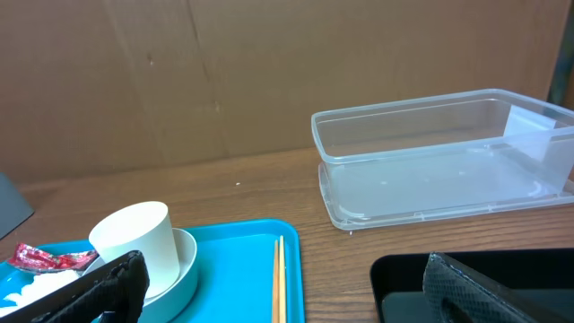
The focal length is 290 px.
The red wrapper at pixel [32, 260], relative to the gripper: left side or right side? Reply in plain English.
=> The lateral correction needed for the red wrapper at pixel [32, 260] is to the left.
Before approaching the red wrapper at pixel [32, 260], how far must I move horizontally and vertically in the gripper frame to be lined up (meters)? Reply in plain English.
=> The alignment correction needed for the red wrapper at pixel [32, 260] in the end effector's frame is 0.322 m to the left and 0.198 m down.
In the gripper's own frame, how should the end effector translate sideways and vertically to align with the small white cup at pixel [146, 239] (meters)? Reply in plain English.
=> The sideways and vertical offset from the gripper's axis to the small white cup at pixel [146, 239] is 0.132 m to the left and 0.112 m down.
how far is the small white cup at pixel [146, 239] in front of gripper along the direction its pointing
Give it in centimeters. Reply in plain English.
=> Only counting the approach direction, the small white cup at pixel [146, 239] is forward of the fingertip plane by 14.7 cm.
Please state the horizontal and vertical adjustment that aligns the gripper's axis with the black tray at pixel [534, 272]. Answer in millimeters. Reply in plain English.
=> The alignment correction needed for the black tray at pixel [534, 272] in the gripper frame is 221 mm to the right and 125 mm down.
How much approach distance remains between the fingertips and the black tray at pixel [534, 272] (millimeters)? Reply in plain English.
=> Projected onto the approach axis, the distance from the fingertips to the black tray at pixel [534, 272] comes to 121 mm.
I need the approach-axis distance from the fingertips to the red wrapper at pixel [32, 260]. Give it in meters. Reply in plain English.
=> The approach depth from the fingertips to the red wrapper at pixel [32, 260] is about 0.207 m.
